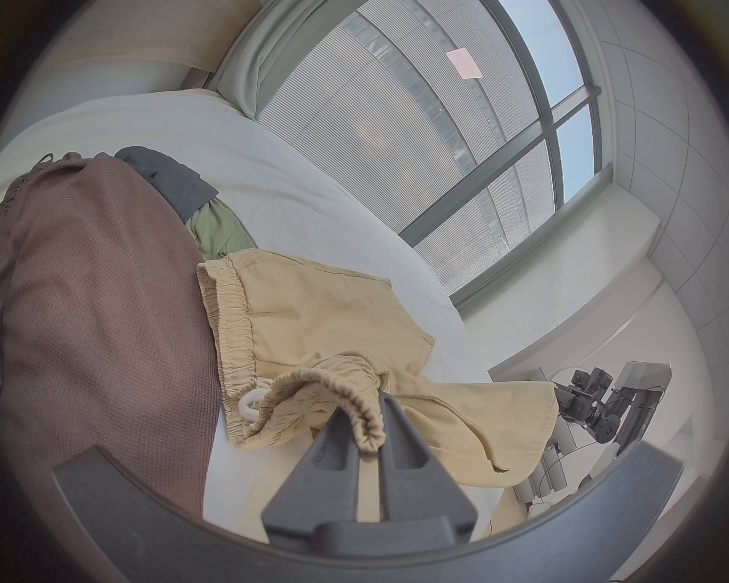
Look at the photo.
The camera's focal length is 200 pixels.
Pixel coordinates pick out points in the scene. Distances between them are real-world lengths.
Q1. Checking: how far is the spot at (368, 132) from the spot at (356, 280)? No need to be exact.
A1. 102 centimeters

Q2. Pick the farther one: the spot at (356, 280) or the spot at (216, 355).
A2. the spot at (356, 280)

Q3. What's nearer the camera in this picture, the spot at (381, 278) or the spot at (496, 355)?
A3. the spot at (381, 278)

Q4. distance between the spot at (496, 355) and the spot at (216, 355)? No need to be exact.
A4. 228 centimeters

